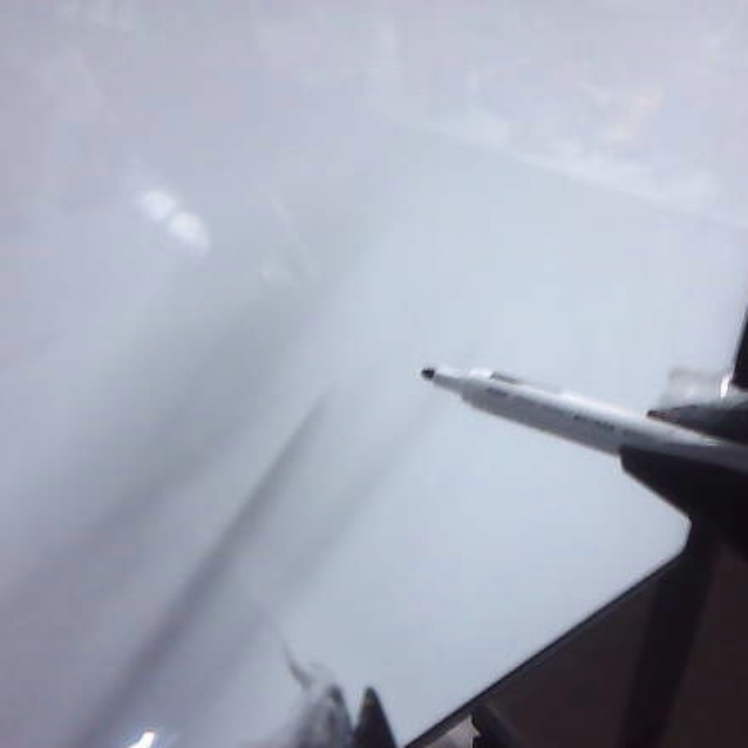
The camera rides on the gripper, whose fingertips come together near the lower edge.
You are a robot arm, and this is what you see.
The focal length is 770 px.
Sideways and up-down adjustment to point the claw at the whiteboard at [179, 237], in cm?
7.2 centimetres left, 0.6 centimetres up.
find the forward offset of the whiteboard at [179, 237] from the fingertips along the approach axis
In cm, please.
18.4 centimetres.
